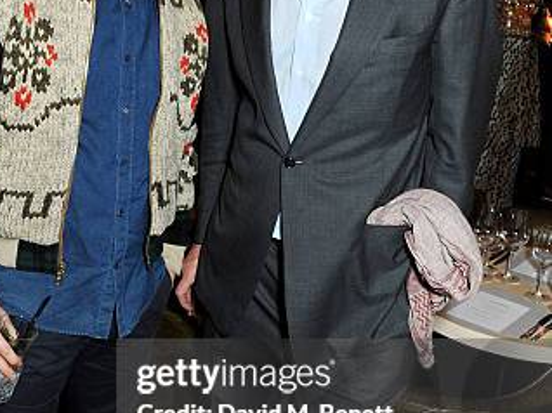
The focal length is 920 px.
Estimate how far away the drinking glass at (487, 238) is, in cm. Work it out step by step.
Endpoints: (482, 194), (495, 270)
Physical size ≈ 24.2 cm
Apparent size = √((495 − 482)² + (270 − 194)²) = 77 px
Distance = focal length × physical size / apparent size = 920 × 24.2 / 77 = 289.1 cm
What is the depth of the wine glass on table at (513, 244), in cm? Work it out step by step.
Endpoints: (509, 210), (509, 278)
Physical size ≈ 21.2 cm
Apparent size = 278 − 210 = 68 px
Distance = focal length × physical size / apparent size = 920 × 21.2 / 68 = 286.8 cm
